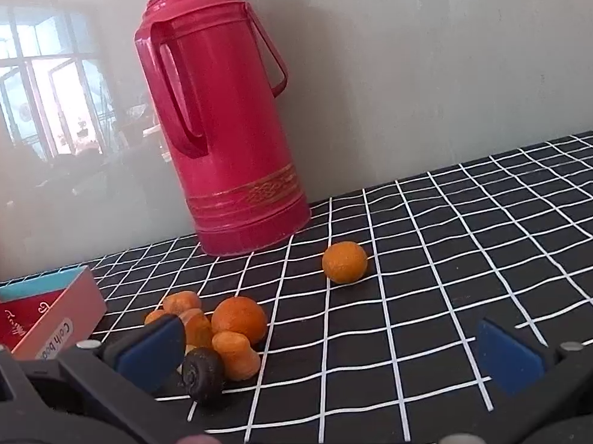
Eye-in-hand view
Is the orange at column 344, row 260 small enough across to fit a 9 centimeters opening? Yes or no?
Yes
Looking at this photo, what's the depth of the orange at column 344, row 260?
36.9 centimeters
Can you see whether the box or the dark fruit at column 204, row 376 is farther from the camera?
The box
